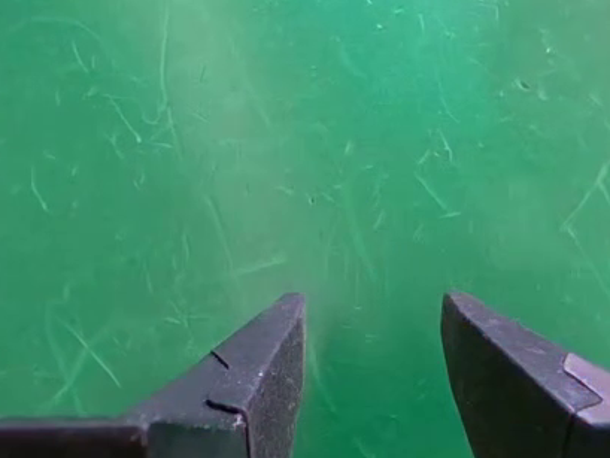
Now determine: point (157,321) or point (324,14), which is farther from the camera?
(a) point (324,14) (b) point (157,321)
a

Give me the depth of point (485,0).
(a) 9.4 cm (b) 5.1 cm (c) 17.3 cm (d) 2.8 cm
c

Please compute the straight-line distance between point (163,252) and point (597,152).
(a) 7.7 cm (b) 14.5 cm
b

